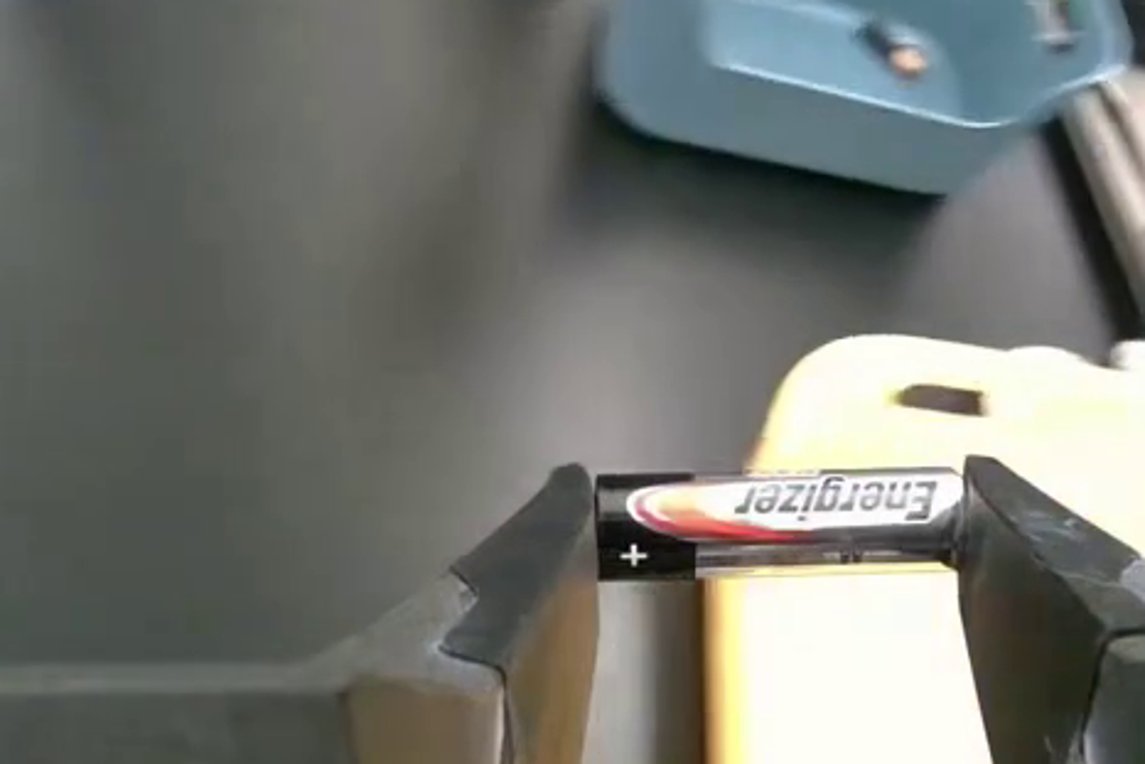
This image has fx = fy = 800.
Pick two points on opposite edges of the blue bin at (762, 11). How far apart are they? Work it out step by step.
Physical size ~ 30.3 cm
Edge pixels: (598, 60), (1124, 60)
Apparent size = 1124 - 598 = 526 px
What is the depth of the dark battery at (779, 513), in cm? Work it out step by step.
Physical size ~ 1.2 cm
Edge pixels: (779, 475), (781, 566)
Apparent size = sqrt((781 - 779)**2 + (566 - 475)**2) = 91 px
Depth = focal length * physical size / apparent size = 800 * 1.2 / 91 = 10.5 cm
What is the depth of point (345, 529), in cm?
36.1
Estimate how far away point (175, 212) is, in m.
0.402
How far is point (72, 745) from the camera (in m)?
0.034
